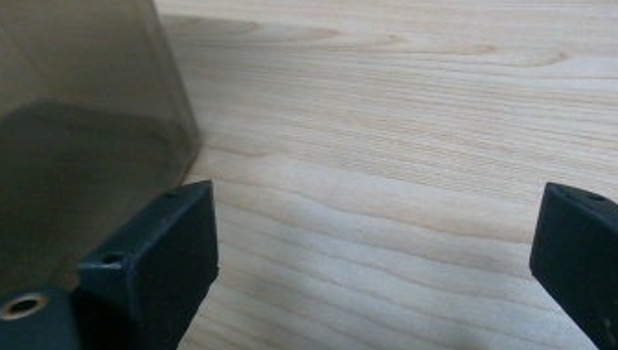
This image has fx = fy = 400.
What is the distance between the camera and the spot at 366,116?

Roughly 18 cm.

Which one is closer up, the spot at 595,260 or the spot at 320,218?

The spot at 595,260.

Estimate the distance from the camera to the spot at 308,315.

Roughly 13 cm.

Does the spot at 155,181 or the spot at 442,199 sit farther from the camera?

The spot at 155,181.

Tell me the distance from the viewpoint to the spot at 352,172.

Roughly 16 cm.

Judging from the image, how far is the spot at 595,260 from the spot at 320,218?

Roughly 9 cm.

How far is the spot at 308,315 from the spot at 352,172?

Roughly 6 cm.

